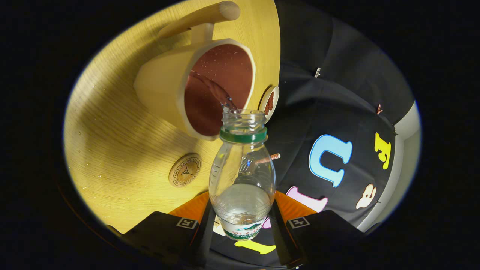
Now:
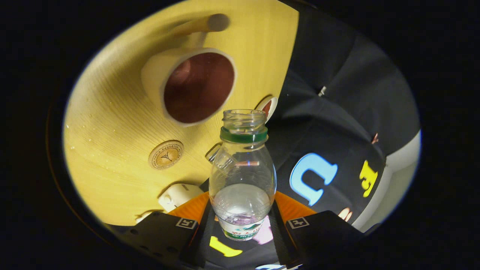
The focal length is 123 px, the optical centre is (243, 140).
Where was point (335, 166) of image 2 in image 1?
[349, 144]
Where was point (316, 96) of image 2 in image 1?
[313, 78]
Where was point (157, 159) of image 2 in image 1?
[178, 176]
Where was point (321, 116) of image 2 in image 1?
[323, 96]
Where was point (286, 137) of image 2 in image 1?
[295, 124]
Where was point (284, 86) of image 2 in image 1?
[281, 74]
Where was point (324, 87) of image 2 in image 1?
[319, 68]
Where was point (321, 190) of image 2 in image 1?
[341, 170]
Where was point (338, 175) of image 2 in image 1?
[354, 152]
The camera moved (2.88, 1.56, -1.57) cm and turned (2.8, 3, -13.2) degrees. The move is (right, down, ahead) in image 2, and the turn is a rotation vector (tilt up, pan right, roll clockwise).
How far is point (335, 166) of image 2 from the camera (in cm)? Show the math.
Same point in image 1: (349, 144)
Lens distortion: too large to triangulate
Depth by eye ~ 62.3 cm
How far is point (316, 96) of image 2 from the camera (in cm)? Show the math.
Same point in image 1: (313, 78)
Lens distortion: too large to triangulate
Depth by eye ~ 80.0 cm
